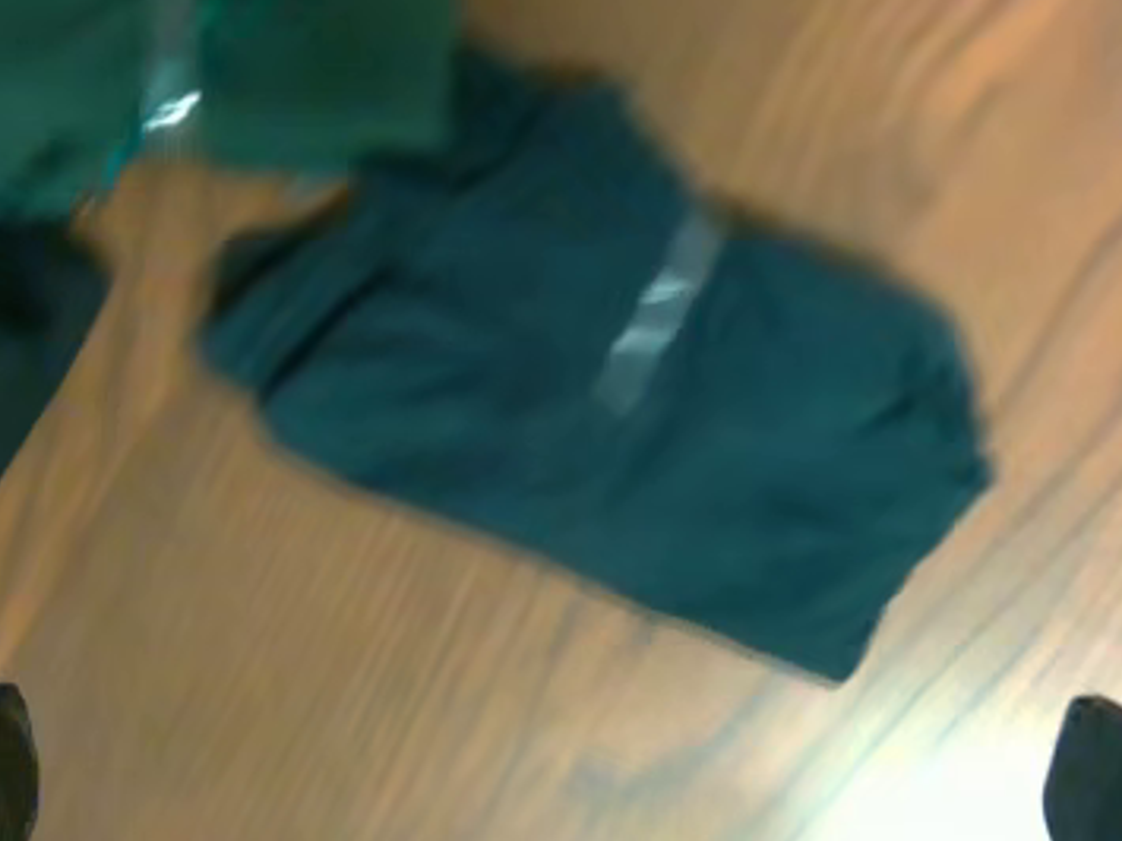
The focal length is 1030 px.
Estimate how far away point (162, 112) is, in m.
0.305
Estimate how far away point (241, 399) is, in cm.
34.3
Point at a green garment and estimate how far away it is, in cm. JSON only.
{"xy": [320, 11], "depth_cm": 29.8}
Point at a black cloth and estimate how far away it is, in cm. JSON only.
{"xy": [750, 501], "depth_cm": 29.2}
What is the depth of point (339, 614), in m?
0.337
